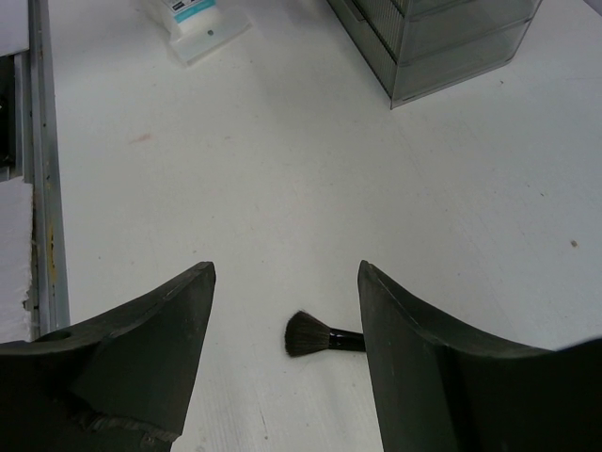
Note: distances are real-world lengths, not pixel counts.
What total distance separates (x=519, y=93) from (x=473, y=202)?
0.163 meters

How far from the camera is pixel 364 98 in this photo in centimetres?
44.1

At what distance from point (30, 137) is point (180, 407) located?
50.5 cm

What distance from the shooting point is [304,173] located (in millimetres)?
405

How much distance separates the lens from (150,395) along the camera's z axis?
0.089 meters

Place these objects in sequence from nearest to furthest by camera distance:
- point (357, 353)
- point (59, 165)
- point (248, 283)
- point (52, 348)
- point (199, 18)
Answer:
1. point (52, 348)
2. point (357, 353)
3. point (248, 283)
4. point (59, 165)
5. point (199, 18)

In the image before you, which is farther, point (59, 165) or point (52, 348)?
point (59, 165)

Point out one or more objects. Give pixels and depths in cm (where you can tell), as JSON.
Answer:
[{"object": "white packet", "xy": [198, 23], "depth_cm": 48.4}, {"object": "clear box", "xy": [451, 39]}]

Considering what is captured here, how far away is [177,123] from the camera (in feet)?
1.479

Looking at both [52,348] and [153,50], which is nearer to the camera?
[52,348]

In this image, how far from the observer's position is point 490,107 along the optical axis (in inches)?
16.52

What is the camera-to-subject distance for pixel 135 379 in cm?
8.1

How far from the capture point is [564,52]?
0.445 metres

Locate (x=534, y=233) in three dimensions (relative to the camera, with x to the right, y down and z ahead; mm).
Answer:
(226, 1, 353)

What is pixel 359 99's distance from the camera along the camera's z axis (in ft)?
1.448

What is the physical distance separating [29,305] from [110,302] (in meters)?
0.085

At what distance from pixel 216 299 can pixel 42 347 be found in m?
0.295

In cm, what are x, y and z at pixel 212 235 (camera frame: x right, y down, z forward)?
(-9.3, 0.4, 38.3)
